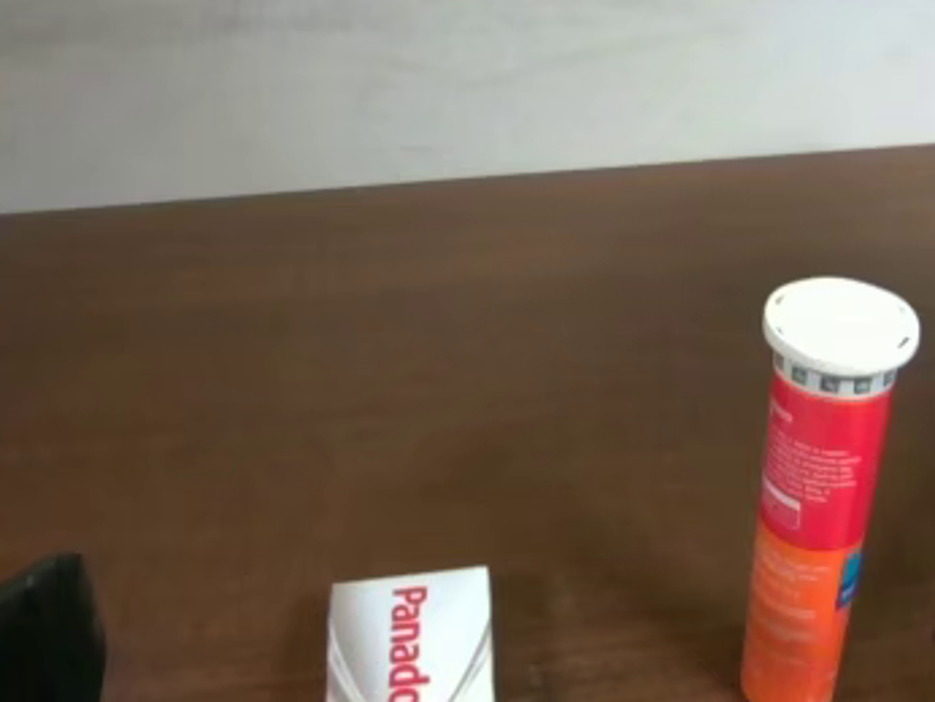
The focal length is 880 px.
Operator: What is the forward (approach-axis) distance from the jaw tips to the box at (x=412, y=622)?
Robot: Projected onto the approach axis, the distance from the fingertips to the box at (x=412, y=622) comes to 12.0 cm.
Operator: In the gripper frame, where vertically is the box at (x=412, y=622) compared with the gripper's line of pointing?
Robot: In the eye-in-hand camera, the up/down gap between the gripper's aim and the box at (x=412, y=622) is 13.4 cm down.
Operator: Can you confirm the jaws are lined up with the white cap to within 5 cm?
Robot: no
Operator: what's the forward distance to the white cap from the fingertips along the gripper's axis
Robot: The approach depth from the fingertips to the white cap is about 10.5 cm.
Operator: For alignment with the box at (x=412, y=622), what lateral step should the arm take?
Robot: With respect to the gripper tips, the lateral displacement of the box at (x=412, y=622) is 3.5 cm to the left.
